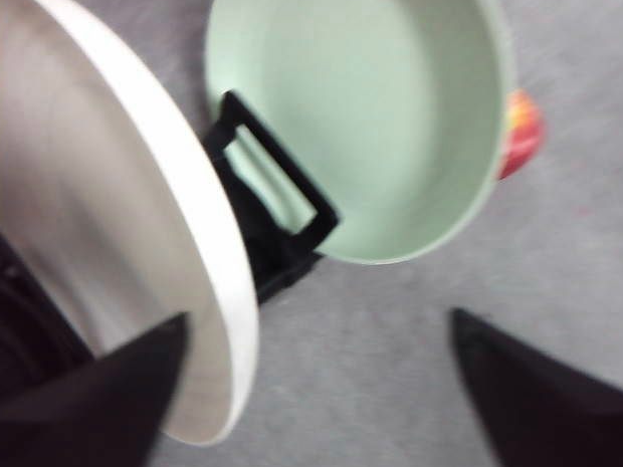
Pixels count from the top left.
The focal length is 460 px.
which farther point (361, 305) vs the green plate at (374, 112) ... point (361, 305)
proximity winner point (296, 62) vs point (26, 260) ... point (26, 260)
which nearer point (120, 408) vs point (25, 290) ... point (120, 408)
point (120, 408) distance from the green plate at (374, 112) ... 0.22 m
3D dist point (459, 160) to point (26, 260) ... 0.23 m
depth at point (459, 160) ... 0.23 m
